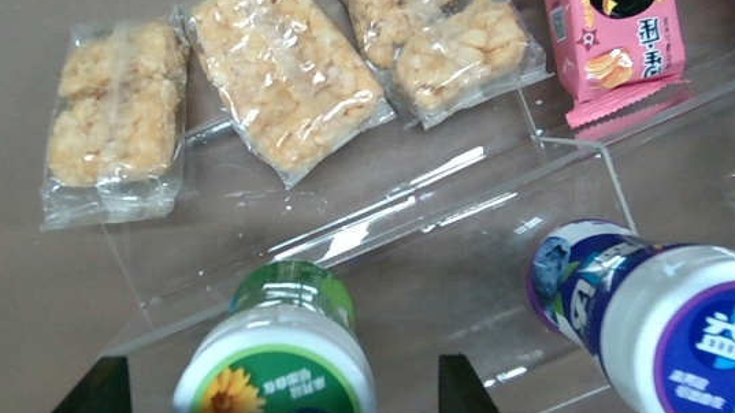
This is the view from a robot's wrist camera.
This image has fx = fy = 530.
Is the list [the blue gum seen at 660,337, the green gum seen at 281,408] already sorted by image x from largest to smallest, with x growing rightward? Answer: yes
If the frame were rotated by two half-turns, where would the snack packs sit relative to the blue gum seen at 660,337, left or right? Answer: left
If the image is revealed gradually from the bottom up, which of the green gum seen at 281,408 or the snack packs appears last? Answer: the snack packs
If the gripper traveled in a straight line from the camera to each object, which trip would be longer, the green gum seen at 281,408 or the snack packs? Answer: the snack packs
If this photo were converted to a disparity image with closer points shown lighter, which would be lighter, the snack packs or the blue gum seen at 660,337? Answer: the blue gum
